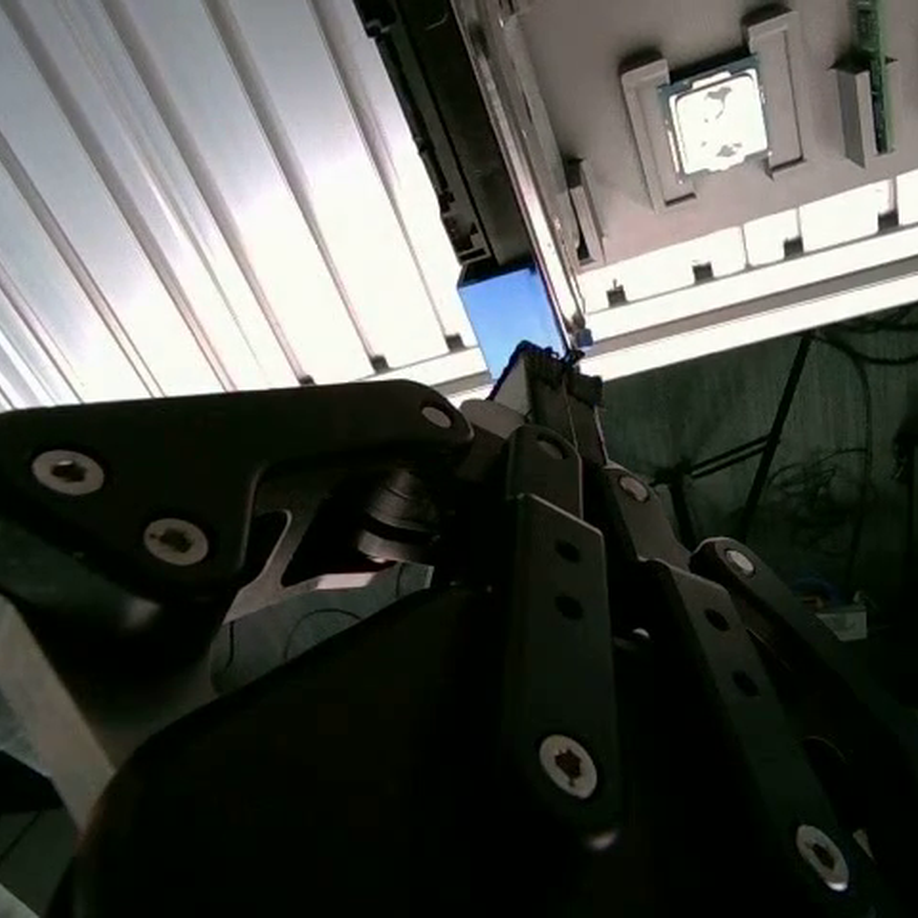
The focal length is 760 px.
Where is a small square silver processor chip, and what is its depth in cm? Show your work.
Location: (716, 109)
Endpoints: (706, 74), (728, 168)
Size in the image = sqrt((728 - 706)^2 + (168 - 74)^2) = 97 px
True size ≈ 3.5 cm
Distance = focal length * true size / size in the image = 760 * 3.5 / 97 = 27.4 cm
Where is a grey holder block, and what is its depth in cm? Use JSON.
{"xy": [775, 33], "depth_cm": 27.2}
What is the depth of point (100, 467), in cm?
7.7
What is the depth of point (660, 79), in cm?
28.2
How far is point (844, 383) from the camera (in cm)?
127.3
